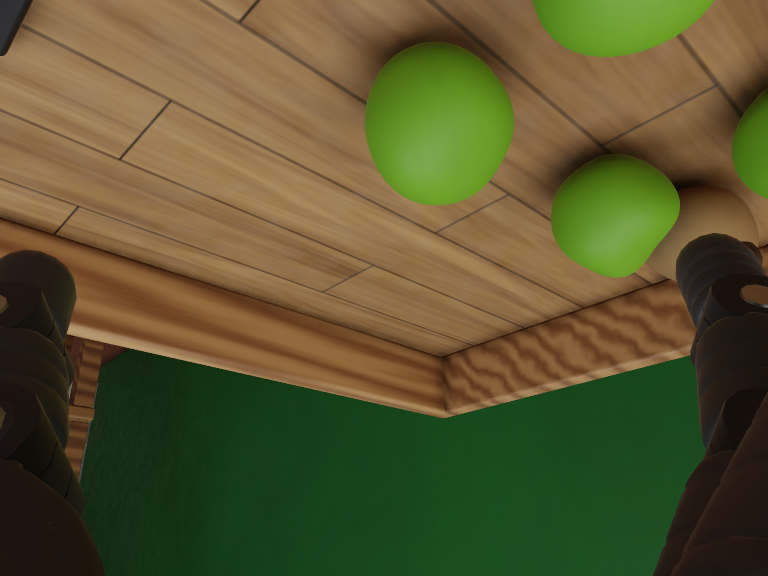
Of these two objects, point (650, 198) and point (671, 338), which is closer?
point (650, 198)

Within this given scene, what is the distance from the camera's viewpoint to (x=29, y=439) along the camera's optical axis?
3.34 inches

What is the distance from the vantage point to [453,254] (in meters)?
0.863

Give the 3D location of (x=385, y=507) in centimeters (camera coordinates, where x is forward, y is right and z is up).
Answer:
(169.2, 0.4, -60.8)

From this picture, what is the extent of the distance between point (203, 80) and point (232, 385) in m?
2.094

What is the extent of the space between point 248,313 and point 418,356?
0.384m

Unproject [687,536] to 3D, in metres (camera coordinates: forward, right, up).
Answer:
(0.074, 0.037, -0.030)

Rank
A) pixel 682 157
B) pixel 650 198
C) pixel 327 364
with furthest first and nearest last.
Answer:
pixel 327 364
pixel 682 157
pixel 650 198

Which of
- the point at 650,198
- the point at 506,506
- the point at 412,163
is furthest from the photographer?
the point at 506,506

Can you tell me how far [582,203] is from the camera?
624 mm

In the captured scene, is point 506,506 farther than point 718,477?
Yes

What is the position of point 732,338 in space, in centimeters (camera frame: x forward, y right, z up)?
(10.2, 5.8, -0.8)

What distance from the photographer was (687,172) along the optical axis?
0.700 meters

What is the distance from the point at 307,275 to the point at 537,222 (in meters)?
0.341

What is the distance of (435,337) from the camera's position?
1.155 metres

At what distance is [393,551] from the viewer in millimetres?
1626

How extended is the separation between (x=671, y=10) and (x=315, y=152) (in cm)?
38.4

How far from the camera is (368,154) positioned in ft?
2.155

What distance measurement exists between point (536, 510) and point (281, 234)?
921mm

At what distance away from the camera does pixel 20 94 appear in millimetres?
565

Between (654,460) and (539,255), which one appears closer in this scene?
(539,255)

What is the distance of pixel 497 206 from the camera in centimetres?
75.5

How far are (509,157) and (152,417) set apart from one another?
2771 mm
